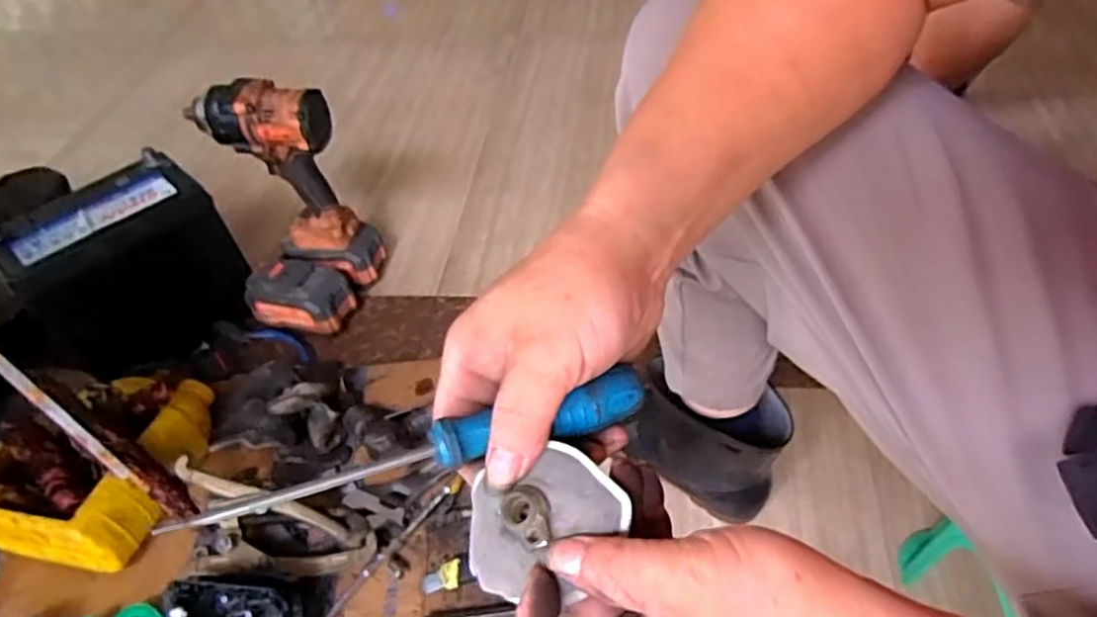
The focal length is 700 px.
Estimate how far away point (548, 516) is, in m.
0.274
